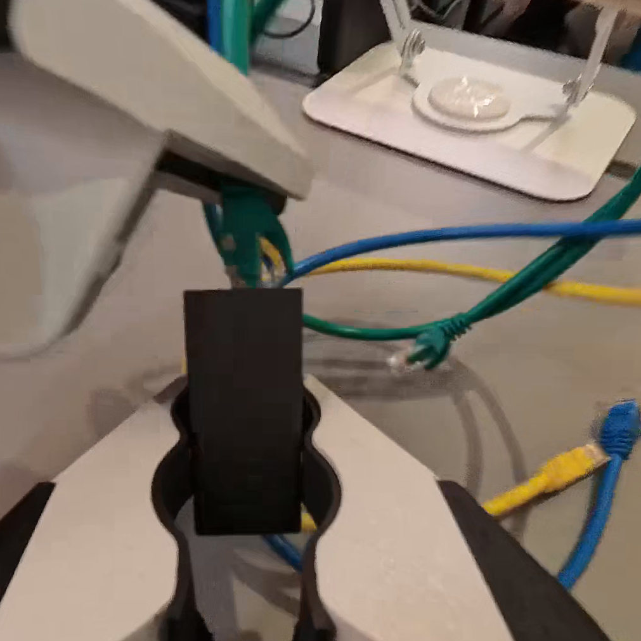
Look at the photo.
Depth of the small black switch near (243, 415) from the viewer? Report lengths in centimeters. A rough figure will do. 10cm
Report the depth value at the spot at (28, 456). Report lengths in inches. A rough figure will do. 8in
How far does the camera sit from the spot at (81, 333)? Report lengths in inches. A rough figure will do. 11in
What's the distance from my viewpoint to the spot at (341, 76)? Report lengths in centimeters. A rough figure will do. 50cm
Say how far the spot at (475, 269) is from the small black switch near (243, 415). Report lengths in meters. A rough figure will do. 0.25m
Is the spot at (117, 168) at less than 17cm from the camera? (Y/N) Y
